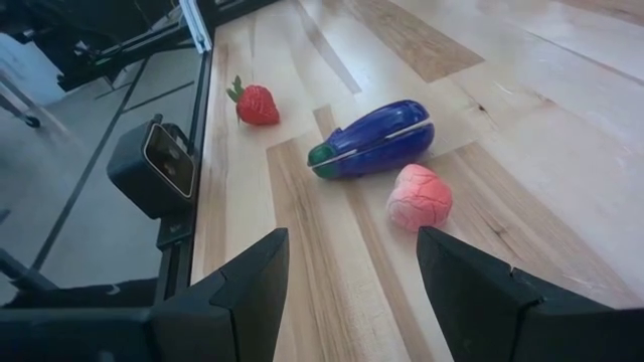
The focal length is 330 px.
Q: If the purple eggplant and the strawberry @ [257, 104] swapped places, would the purple eggplant end up farther from the camera than it is now?
A) no B) yes
A: B
Q: If I crop a thin strip at a time from the right side, which of the purple eggplant or the strawberry @ [257, 104] stays in the picture longer?
A) the purple eggplant B) the strawberry
A: B
Q: Would the purple eggplant take up more of the picture if it were relocated to the strawberry @ [257, 104]'s position?
A) no B) yes
A: A
Q: If I tell a helper to swap the strawberry @ [257, 104] with the purple eggplant, in which direction would they carry the purple eggplant across the image, right or left?
A) right B) left
A: B
